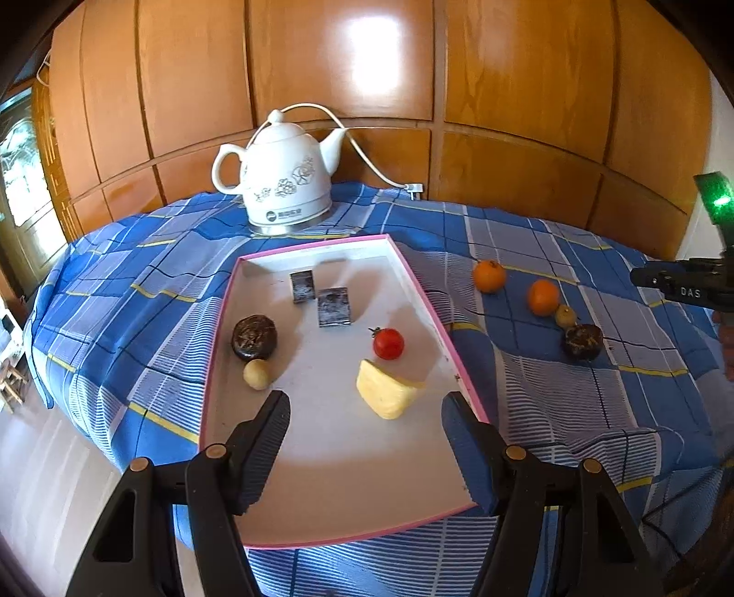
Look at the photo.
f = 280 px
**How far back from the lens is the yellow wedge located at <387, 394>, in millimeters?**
177

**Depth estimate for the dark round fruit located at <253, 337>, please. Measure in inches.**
8.9

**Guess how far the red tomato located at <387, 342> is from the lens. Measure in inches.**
8.7

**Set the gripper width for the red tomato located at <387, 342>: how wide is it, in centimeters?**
2.6

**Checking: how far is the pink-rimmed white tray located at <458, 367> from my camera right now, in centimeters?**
19.7

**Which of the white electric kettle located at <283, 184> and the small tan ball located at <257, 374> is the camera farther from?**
white electric kettle

